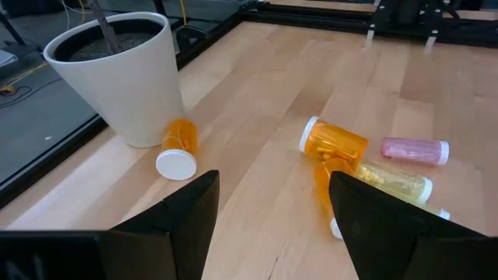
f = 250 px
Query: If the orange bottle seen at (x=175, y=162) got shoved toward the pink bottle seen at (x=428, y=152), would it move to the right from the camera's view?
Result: yes
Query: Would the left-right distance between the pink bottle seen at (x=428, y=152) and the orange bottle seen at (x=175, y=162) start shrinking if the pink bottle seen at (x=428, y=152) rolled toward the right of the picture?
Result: no
